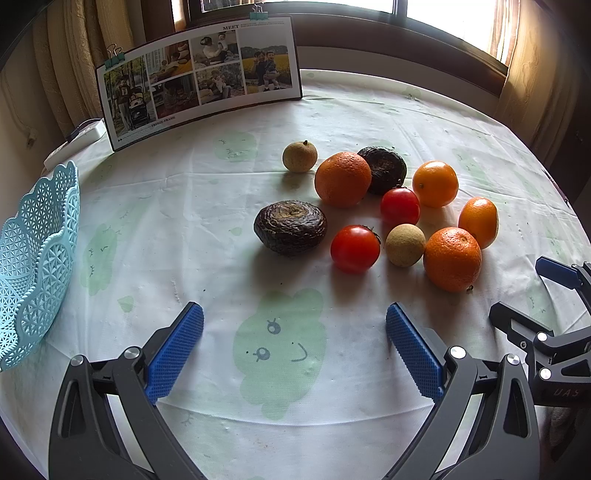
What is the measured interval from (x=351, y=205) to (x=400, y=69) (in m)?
0.68

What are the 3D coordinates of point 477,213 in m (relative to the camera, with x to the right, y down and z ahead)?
(0.126, -0.019, 0.117)

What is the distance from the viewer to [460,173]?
0.621 feet

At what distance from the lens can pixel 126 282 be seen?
4.75 inches

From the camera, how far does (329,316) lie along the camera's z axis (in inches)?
4.37

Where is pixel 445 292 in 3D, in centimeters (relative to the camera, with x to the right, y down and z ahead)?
(9.4, 3.2, 11.5)

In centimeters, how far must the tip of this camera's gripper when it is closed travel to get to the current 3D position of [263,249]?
3.5

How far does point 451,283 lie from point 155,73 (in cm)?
38.1

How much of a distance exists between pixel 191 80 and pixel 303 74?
200mm

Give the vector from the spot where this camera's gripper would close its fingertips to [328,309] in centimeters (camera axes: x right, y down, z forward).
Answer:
(1.9, 0.0, -1.7)

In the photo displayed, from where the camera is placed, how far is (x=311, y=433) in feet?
0.25

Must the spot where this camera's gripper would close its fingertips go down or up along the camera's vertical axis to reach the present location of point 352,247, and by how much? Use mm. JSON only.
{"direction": "up", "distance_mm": 32}

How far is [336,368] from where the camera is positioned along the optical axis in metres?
0.10

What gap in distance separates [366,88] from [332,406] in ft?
1.46

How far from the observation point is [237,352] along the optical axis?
10.0 cm

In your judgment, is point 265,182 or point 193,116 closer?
point 265,182

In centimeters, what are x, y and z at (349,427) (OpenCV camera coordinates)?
(2.6, 8.7, 7.7)

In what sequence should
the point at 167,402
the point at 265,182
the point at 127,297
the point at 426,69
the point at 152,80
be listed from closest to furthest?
the point at 167,402
the point at 127,297
the point at 265,182
the point at 152,80
the point at 426,69

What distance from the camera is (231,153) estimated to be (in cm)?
20.0

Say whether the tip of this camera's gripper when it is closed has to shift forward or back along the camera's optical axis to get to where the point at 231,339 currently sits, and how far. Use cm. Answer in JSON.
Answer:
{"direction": "back", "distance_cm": 2.7}

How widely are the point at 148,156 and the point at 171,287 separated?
185 millimetres

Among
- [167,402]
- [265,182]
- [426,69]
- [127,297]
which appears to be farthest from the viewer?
[426,69]

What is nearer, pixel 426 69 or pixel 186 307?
pixel 186 307

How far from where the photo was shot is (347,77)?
1.069 feet

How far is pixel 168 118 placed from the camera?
243mm

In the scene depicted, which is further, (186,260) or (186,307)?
(186,260)

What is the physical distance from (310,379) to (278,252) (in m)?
0.07
